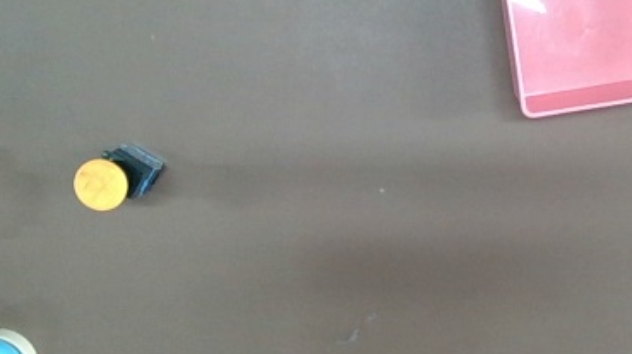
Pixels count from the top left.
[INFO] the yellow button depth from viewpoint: 48.7 cm.
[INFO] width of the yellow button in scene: 3.9 cm.
